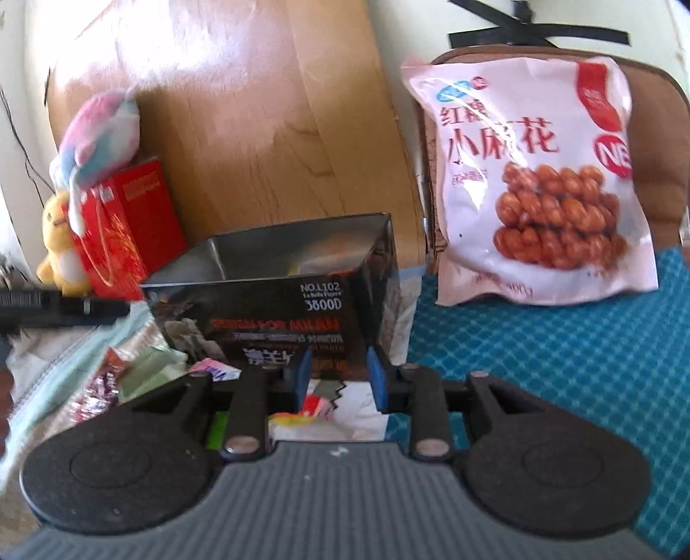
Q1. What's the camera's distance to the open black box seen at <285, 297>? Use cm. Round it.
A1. 20 centimetres

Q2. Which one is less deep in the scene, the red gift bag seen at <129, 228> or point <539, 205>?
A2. point <539, 205>

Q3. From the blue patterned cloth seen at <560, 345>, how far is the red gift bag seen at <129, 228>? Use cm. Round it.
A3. 49 centimetres

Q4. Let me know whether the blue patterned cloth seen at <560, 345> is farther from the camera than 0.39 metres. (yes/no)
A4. no

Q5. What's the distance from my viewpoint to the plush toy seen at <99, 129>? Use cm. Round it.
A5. 30 centimetres

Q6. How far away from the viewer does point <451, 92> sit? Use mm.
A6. 231 millimetres

